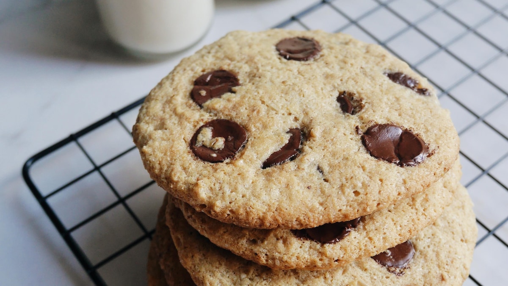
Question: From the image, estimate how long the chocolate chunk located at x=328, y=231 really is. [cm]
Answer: 1.7 centimetres

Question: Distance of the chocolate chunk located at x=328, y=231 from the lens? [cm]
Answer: 19.9 centimetres

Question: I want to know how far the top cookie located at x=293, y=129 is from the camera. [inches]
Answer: 8.2 inches

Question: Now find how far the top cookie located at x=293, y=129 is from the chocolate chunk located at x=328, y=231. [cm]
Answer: 3.0 centimetres

